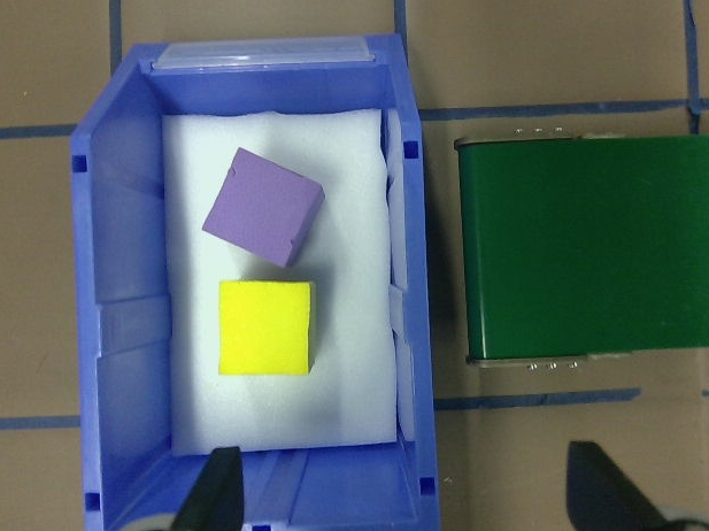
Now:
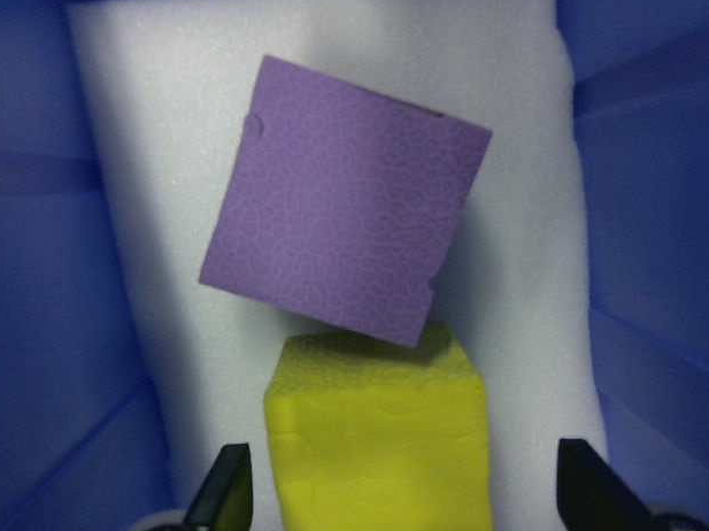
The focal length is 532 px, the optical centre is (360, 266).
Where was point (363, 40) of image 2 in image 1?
[291, 146]
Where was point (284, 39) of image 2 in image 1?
[256, 141]
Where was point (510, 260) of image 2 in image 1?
[351, 255]
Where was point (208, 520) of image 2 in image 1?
on the gripper
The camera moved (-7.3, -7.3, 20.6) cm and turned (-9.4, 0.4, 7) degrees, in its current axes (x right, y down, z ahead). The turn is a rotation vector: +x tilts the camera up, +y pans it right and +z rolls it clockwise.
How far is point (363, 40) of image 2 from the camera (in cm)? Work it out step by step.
In image 1: (291, 146)
Lens distortion: small
Without the rotation = (291, 146) rotated by (9.4, -0.4, -7) degrees = (263, 60)
Disparity in x = 263 - 363 = -100 px
Pixels from centre = 263 - 360 = -97 px
Depth = (focal length * move right - pixels from centre * move ahead) / disparity = (532 * (-7.3) - (-97) * 20.6) / (-100) = (-3883.6 - (-1998.2)) / (-100) = -1885.4 / (-100) = 18.9 cm
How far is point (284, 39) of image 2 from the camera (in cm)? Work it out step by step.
In image 1: (256, 141)
Lens distortion: small
Without the rotation = (256, 141) rotated by (9.4, -0.4, -7) degrees = (226, 59)
Disparity in x = 226 - 284 = -58 px
Pixels from centre = 226 - 360 = -134 px
Depth = (focal length * move right - pixels from centre * move ahead) / disparity = (532 * (-7.3) - (-134) * 20.6) / (-58) = (-3883.6 - (-2760.4)) / (-58) = -1123.2 / (-58) = 19.4 cm
